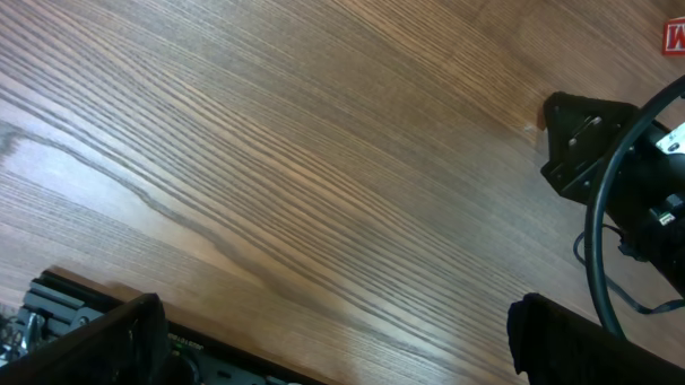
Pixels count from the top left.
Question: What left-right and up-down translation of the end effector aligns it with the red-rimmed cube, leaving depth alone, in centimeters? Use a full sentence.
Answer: Aligning the claw with the red-rimmed cube in the gripper's frame takes 29.5cm to the right and 4.5cm up.

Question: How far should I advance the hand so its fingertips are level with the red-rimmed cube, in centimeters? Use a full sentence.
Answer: Depth-wise, along the approach, the red-rimmed cube lies in front of the fingers by 26.8cm.

